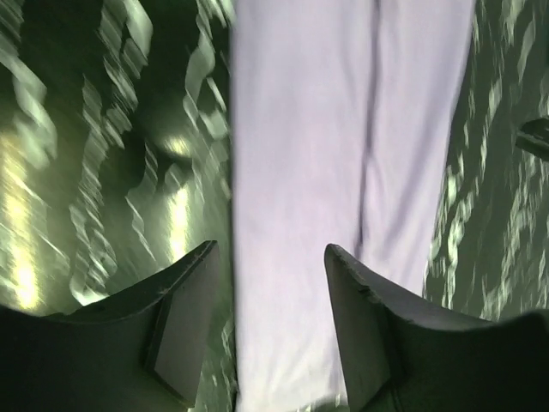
Which of pixel <75, 93> and pixel <187, 377> is at the front, depth-wise?
Answer: pixel <187, 377>
what's the real distance pixel <244, 300> to pixel <201, 384>
Answer in inches. Digits only.
Answer: 3.3
Would you say pixel <481, 239> or pixel <201, 384> is farther from the camera?
Answer: pixel <481, 239>
Depth to pixel <449, 170>, please. Answer in inches. Digits only.
Answer: 14.6
